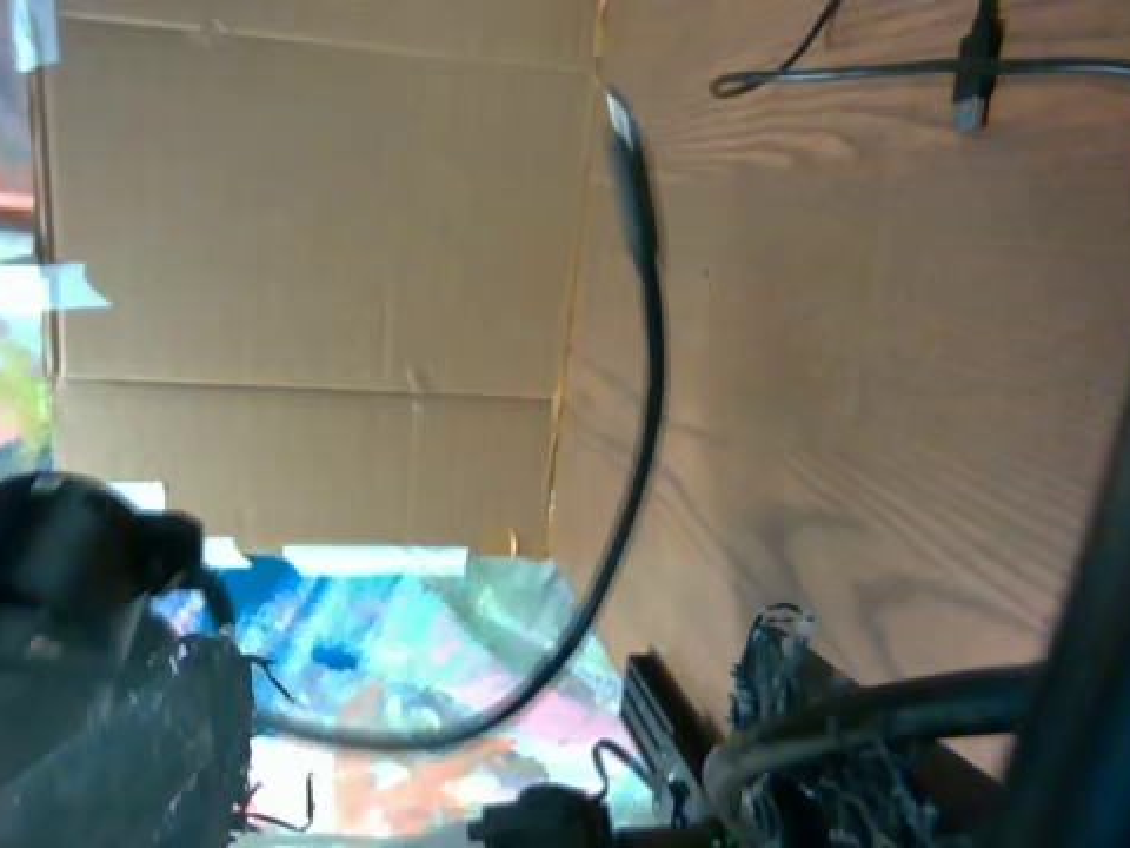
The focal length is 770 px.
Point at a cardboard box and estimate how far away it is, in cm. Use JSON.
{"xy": [318, 163], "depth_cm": 84.4}
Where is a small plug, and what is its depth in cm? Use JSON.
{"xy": [987, 34], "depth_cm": 31.0}
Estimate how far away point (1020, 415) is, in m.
0.290
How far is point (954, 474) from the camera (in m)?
0.322
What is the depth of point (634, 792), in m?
0.590
